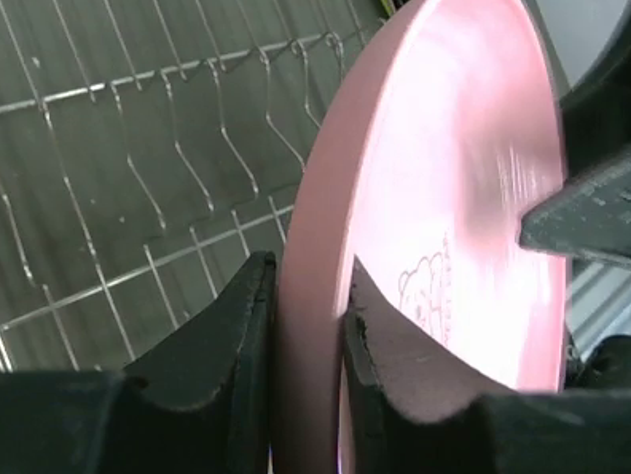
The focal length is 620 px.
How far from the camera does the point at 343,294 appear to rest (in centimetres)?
10.5

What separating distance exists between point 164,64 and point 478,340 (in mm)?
280

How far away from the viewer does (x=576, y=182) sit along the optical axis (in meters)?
0.20

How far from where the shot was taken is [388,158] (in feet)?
0.56

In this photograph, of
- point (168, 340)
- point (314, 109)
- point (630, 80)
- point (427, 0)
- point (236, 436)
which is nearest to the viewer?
point (236, 436)

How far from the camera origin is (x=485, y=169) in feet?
0.73

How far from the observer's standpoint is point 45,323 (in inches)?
13.78

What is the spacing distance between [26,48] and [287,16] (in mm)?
195

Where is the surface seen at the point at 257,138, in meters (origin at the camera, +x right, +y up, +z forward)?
(-0.042, 0.071, 0.440)

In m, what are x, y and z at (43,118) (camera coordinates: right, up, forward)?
(-0.160, 0.070, 0.358)

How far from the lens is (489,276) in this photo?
0.772ft

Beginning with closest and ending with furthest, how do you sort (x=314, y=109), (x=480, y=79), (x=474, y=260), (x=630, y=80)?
1. (x=480, y=79)
2. (x=474, y=260)
3. (x=630, y=80)
4. (x=314, y=109)

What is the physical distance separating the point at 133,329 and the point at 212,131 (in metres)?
0.14

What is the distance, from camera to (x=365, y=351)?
8.9 cm

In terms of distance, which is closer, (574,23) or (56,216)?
(56,216)

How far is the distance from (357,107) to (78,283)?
28.9cm

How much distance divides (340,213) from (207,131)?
1.071ft

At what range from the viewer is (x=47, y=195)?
1.167 ft

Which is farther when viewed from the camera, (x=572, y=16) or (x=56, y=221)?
(x=572, y=16)

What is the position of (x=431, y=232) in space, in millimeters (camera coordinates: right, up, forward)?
(37, 2, 201)

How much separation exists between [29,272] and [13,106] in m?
0.10

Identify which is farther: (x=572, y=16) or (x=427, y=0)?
(x=572, y=16)

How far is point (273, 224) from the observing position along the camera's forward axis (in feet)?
1.44
